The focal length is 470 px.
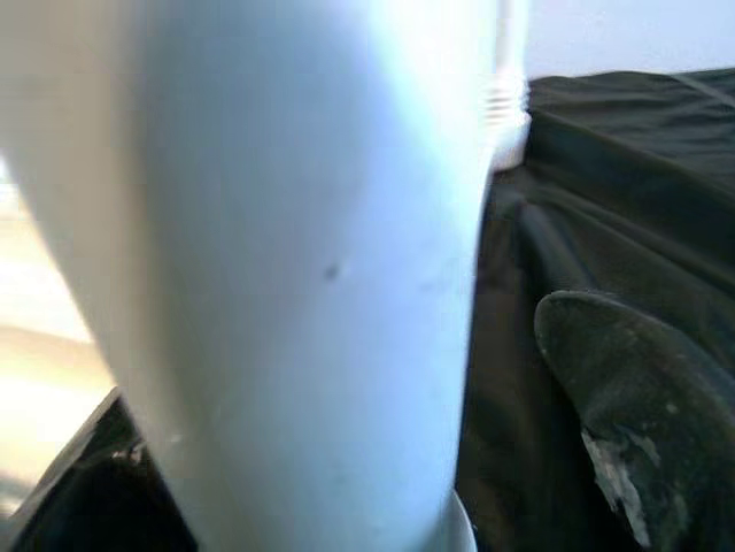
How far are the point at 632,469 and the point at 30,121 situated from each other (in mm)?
100

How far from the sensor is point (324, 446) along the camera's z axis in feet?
0.205

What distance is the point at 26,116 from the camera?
68mm

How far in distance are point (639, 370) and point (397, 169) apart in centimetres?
4.8

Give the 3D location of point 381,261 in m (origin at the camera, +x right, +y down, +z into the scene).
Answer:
(0.002, -0.002, 0.071)

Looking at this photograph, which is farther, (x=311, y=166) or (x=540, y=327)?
(x=540, y=327)

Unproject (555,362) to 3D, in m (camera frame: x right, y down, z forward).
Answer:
(0.034, 0.016, 0.083)

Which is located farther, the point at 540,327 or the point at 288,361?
the point at 540,327

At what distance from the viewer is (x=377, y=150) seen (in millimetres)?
70

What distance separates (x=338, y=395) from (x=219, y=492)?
0.77 inches

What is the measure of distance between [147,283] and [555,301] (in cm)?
7.1

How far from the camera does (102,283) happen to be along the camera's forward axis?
6.2 cm

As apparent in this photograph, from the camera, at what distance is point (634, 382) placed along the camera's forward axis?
6.6 centimetres

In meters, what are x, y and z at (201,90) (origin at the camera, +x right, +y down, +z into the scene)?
(-0.020, -0.022, 0.054)

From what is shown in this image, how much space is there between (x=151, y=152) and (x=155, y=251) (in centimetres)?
1.2

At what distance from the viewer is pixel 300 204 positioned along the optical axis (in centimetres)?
6.1

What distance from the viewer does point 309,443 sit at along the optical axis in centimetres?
6.2

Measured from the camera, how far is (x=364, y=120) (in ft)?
0.222

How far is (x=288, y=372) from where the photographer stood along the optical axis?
0.061m

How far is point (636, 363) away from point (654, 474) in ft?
0.048
